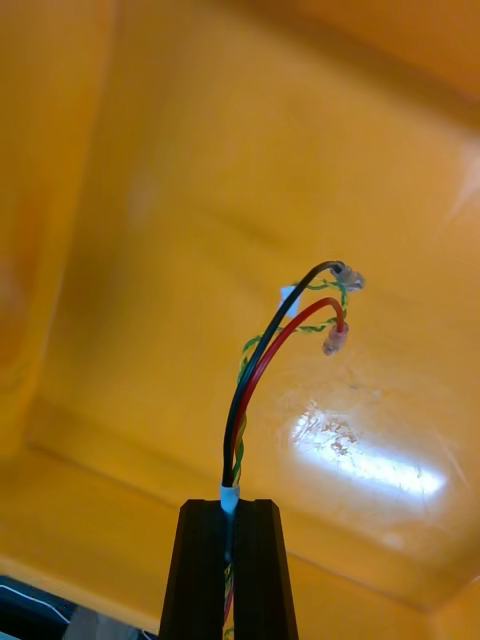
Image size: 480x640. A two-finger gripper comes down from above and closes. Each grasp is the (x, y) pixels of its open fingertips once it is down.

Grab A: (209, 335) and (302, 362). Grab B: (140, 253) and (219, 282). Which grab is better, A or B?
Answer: A

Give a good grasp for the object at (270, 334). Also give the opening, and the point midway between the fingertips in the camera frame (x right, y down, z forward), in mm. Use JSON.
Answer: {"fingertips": [[220, 330], [296, 355]], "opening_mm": 31, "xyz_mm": [11, 9, 154]}

